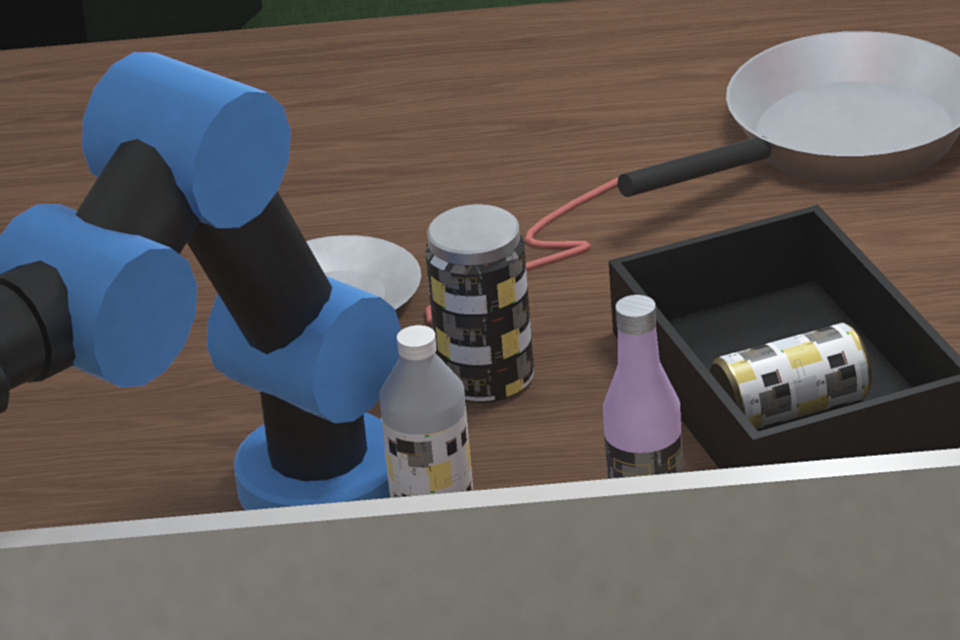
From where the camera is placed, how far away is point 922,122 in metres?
3.22

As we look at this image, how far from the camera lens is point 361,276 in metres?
3.06

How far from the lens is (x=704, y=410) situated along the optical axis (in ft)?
9.11

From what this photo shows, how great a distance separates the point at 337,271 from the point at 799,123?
487mm

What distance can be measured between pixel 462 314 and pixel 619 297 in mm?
161

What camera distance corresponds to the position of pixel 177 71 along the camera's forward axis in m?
2.51

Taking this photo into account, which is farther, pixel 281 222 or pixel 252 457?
pixel 252 457

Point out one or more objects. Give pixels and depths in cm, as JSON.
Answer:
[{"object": "pan", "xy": [832, 112], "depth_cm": 324.8}, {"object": "bottle", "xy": [424, 421], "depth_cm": 266.1}]

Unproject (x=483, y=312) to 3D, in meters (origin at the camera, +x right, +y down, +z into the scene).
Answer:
(0.003, -0.006, 2.828)

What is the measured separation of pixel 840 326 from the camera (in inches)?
111.03

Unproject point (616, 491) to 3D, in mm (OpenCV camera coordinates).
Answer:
(97, 122, 2404)

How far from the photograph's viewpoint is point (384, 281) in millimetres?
3049

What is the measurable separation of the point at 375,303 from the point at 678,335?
0.927 feet

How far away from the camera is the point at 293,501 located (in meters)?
2.73

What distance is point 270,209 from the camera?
2573mm

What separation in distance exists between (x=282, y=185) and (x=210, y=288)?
18.5 centimetres

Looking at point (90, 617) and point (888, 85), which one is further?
point (888, 85)

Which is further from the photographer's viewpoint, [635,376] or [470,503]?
[635,376]
